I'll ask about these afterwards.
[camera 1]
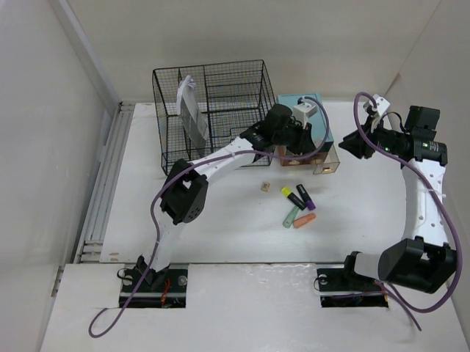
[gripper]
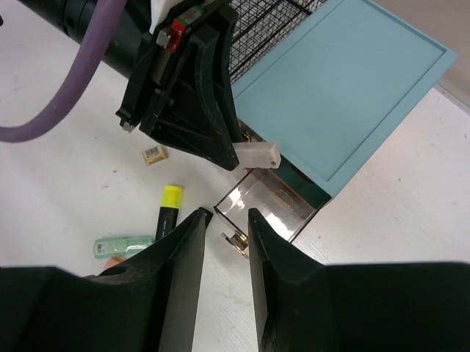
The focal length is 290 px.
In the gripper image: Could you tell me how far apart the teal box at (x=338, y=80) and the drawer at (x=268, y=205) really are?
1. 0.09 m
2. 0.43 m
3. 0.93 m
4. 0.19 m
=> 4.
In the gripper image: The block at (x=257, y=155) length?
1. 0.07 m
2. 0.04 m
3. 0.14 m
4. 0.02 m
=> 2.
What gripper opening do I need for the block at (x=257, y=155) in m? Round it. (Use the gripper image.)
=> 0.02 m
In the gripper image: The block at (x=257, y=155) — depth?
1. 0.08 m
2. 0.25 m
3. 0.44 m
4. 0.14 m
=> 2.
